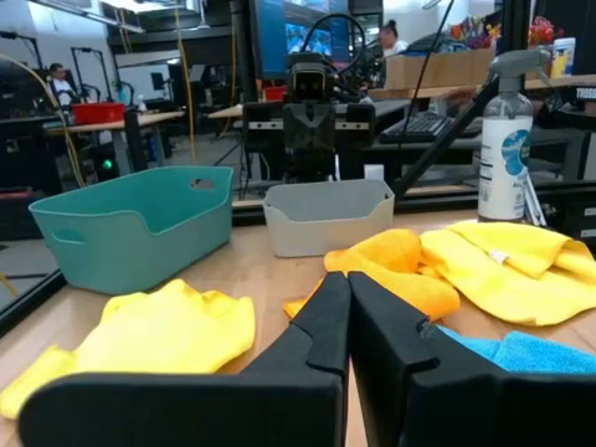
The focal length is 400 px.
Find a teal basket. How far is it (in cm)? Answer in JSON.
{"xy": [132, 227], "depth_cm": 48.9}
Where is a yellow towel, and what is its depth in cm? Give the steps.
Position in the image: (171, 330)
Endpoints: (33, 363), (254, 312)
Span in the image = sqrt((254 - 33)^2 + (363 - 312)^2) = 227 px
True span ≈ 20.6 cm
Depth = focal length * true span / span in the image = 400 * 20.6 / 227 = 36.3 cm
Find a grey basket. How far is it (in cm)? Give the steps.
Position in the image: (342, 224)
Endpoints: (268, 222), (393, 213)
Span in the image = sqrt((393 - 268)^2 + (222 - 213)^2) = 125 px
True span ≈ 18.4 cm
Depth = focal length * true span / span in the image = 400 * 18.4 / 125 = 58.9 cm
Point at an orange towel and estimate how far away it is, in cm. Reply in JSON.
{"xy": [386, 256], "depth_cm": 46.9}
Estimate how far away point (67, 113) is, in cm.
406.4
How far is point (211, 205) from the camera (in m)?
0.713
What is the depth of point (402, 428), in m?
0.064
